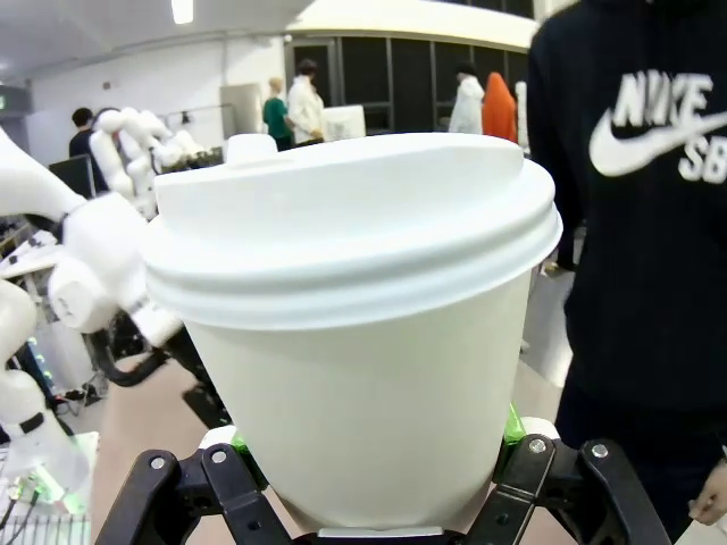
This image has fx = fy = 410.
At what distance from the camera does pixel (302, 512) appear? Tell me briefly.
Looks like 0.09 metres.

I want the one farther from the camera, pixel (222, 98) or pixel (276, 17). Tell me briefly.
Pixel (222, 98) lies farther out.

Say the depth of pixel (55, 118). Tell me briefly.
Pixel (55, 118) sits about 4.07 metres away.

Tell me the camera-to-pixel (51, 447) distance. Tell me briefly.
Maybe 0.57 metres.

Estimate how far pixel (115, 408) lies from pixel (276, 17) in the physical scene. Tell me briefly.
5.34 metres or so.

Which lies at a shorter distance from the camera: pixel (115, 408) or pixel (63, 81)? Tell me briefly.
Pixel (115, 408), by the look of it.

